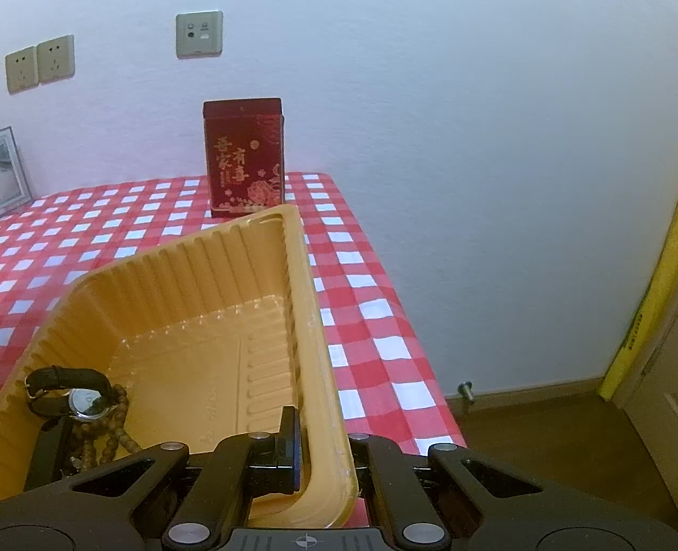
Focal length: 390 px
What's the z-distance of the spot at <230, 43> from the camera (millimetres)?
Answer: 620 mm
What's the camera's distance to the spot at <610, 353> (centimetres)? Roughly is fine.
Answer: 125 cm
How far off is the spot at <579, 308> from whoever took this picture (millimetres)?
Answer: 1093 mm
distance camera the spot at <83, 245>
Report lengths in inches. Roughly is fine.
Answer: 18 in
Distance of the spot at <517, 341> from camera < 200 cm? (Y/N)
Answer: Y
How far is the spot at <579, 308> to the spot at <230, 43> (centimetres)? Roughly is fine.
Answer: 117 cm
